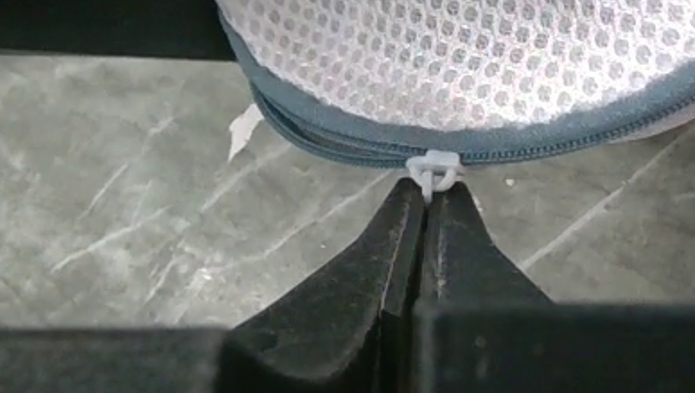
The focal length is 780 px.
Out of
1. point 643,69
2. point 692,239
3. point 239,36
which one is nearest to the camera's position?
point 643,69

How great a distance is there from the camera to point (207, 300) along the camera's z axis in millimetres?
285

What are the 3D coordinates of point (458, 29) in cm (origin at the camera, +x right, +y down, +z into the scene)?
(1.9, -2.9, 13.1)

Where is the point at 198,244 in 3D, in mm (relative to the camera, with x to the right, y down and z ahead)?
(-51, 16, 289)

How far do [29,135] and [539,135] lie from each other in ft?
0.829

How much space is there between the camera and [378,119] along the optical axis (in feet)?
0.452

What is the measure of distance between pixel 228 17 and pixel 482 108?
0.192 ft

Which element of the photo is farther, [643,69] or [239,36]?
[239,36]

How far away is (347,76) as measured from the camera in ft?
0.464

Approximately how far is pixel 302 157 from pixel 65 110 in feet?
0.341

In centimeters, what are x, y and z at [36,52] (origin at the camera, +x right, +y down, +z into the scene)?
(-6.2, -3.0, 16.6)

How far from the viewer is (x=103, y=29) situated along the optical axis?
0.553 feet

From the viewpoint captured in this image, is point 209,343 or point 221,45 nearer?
point 209,343

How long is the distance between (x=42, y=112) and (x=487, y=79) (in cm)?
24.1

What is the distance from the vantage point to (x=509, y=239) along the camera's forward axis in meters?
0.245

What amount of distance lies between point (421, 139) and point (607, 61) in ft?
0.112

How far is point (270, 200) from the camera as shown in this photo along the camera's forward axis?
0.915ft

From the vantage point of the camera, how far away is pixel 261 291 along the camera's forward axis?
277 millimetres

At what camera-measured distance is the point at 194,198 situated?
0.954 ft

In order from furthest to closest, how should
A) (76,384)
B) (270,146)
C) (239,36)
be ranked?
1. (270,146)
2. (239,36)
3. (76,384)

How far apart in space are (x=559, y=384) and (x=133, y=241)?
0.919 feet

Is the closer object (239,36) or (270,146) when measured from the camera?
(239,36)

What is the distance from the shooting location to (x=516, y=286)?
0.092 m
